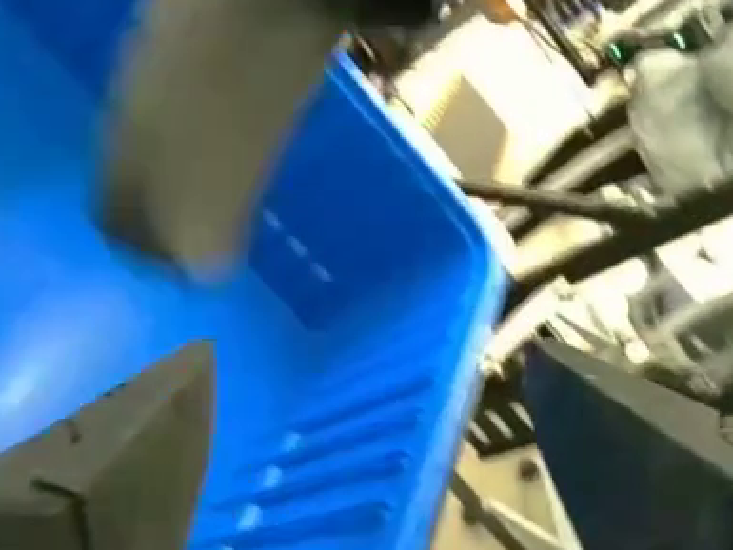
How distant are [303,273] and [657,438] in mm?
390

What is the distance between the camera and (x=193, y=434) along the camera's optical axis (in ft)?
0.291

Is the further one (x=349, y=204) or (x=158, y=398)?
(x=349, y=204)

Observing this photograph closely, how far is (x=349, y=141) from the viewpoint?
38.4 cm

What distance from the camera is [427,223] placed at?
402 millimetres

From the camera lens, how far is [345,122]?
0.377 metres

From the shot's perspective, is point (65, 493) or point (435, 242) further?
point (435, 242)

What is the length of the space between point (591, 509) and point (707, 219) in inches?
27.80

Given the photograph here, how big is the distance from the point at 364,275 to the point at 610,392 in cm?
35.6

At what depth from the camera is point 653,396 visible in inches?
3.28

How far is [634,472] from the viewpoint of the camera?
78 millimetres

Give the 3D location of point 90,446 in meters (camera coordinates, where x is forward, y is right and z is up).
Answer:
(0.065, -0.030, -0.018)

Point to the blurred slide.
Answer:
(208, 88)

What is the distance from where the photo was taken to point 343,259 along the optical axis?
17.22 inches

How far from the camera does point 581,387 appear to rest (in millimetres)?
90

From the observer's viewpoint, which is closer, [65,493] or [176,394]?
[65,493]

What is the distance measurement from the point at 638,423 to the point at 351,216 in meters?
0.344

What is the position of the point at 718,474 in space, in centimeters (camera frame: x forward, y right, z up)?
(6.5, 3.6, -2.0)
